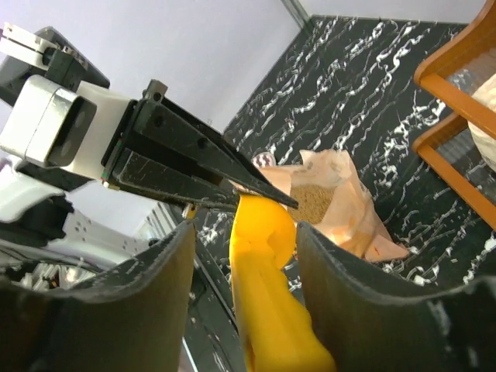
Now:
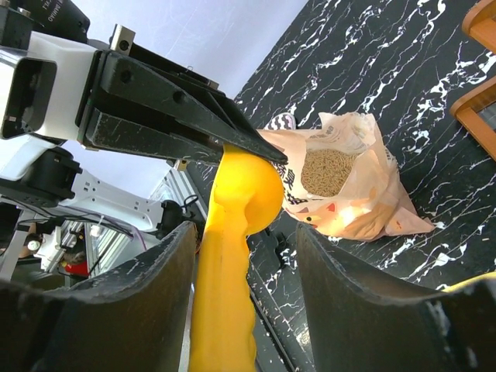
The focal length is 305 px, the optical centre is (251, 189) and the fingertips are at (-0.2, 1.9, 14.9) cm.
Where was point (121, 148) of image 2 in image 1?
[144, 187]
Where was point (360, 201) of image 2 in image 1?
[341, 228]
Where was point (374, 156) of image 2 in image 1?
[351, 187]
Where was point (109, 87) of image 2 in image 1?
[144, 129]
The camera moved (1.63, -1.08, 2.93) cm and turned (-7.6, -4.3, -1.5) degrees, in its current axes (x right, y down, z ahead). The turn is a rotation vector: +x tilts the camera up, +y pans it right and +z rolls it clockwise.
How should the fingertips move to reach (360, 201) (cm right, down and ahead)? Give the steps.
Match in image 1: (341, 228)
Lens distortion: small, but the point shifts too little to triangulate reliably
Depth by eye ≈ 36.8 cm
Right of the camera ≈ 13.3 cm
Down from the camera ≈ 1.4 cm
From the fingertips = (right, down, depth) - fingertips = (13.3, 1.4, 36.8) - (-0.2, 1.9, 14.9) = (13.5, -0.5, 21.9) cm
Is that point where the fingertips would close? no
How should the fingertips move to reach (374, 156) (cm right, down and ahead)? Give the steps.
Match in image 1: (351, 187)
Lens distortion: small
With the camera's turn undone = (351, 187) rotated by (7.6, 4.3, 1.5) degrees = (379, 149)
Shift in y = 149 - 156 = -7 px, too small to triangulate
Depth by eye ≈ 32.2 cm
Right of the camera ≈ 13.2 cm
Down from the camera ≈ -3.5 cm
From the fingertips = (right, down, depth) - fingertips = (13.2, -3.5, 32.2) - (-0.2, 1.9, 14.9) = (13.4, -5.4, 17.3) cm
Is that point where the fingertips would close? no
